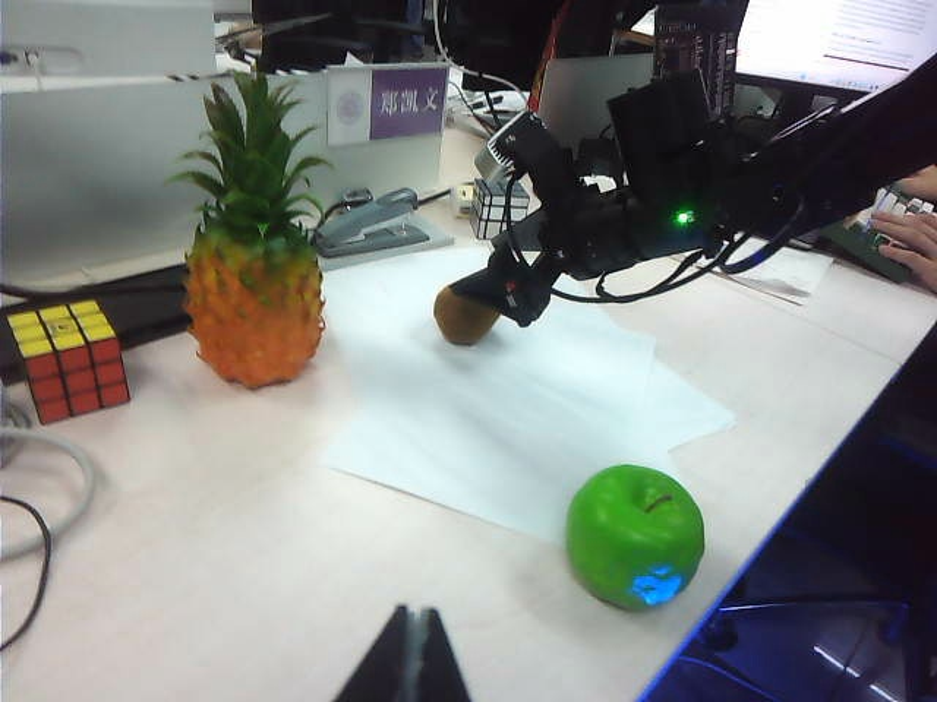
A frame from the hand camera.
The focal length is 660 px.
Would a robot that believes the pineapple at 252,293 is further right than the green apple at 633,534 in this view be mistaken?
[A] yes
[B] no

A

Imagine showing someone this image flipped left-to-right; which object would they see farther right, the green apple at 633,534 or the pineapple at 252,293?
[A] the green apple
[B] the pineapple

B

